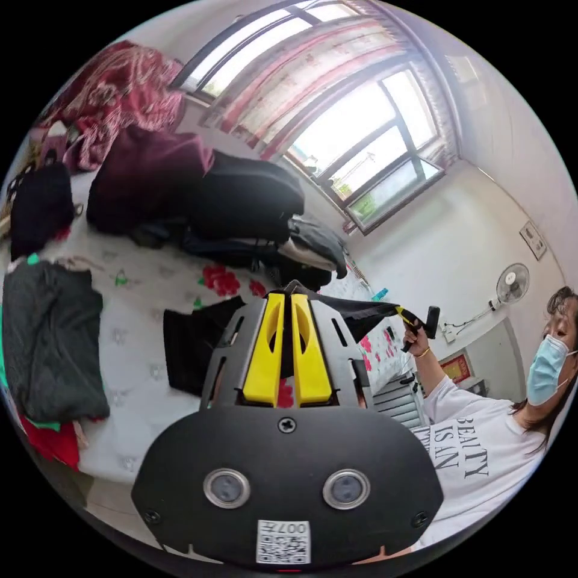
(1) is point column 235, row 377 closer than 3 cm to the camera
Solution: No.
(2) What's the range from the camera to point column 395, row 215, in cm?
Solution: Looks like 183 cm.
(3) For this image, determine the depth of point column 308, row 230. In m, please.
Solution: Maybe 0.65 m.
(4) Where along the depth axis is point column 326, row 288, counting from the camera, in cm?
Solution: Around 112 cm.
